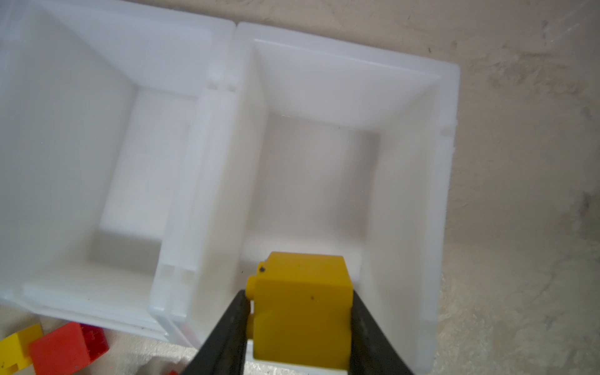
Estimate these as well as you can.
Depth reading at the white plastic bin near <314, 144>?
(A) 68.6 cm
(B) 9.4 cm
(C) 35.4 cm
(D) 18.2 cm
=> D
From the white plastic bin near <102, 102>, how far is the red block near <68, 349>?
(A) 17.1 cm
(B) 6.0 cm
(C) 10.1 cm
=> A
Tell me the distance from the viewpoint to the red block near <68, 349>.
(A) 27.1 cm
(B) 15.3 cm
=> B
